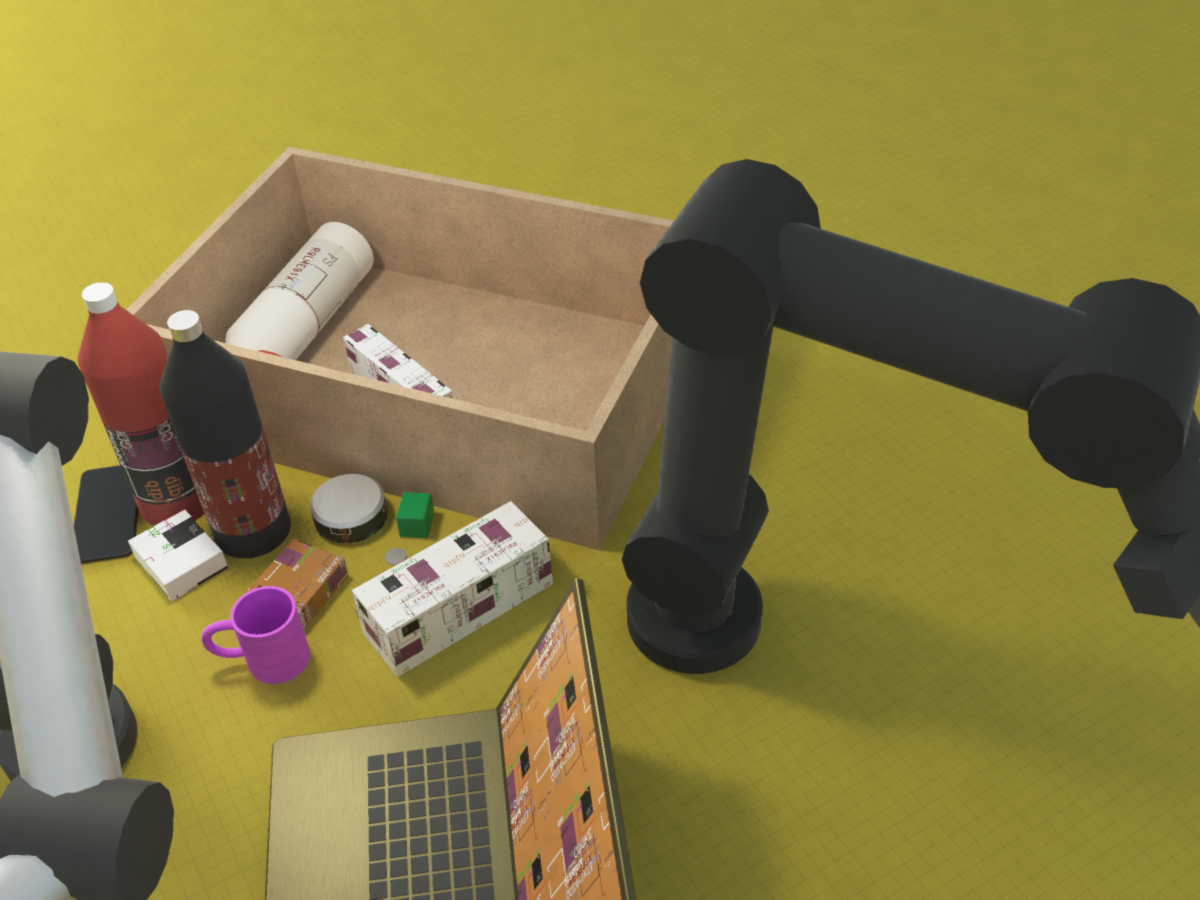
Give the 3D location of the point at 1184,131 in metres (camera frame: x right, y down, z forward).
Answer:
(0.913, -0.497, 2.037)

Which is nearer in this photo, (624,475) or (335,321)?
(624,475)

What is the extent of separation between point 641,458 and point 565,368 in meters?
0.200

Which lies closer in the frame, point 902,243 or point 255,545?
point 255,545

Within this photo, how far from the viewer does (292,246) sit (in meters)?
1.816

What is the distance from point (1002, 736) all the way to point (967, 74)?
1300 millimetres

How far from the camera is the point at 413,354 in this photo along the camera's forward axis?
1.714 meters

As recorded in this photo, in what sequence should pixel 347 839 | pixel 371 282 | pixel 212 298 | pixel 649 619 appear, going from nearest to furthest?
pixel 347 839 < pixel 649 619 < pixel 212 298 < pixel 371 282

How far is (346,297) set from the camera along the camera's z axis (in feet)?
5.795

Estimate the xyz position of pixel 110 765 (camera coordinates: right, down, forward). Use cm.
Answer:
(-39.1, 25.2, 104.2)

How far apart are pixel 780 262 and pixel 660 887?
57.6 centimetres

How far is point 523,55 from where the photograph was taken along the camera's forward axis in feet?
7.479

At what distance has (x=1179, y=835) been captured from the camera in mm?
1199

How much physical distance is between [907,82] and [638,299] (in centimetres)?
77.1

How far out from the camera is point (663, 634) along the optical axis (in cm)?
133.8

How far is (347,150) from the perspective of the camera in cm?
207.9

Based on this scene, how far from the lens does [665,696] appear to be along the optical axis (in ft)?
4.350
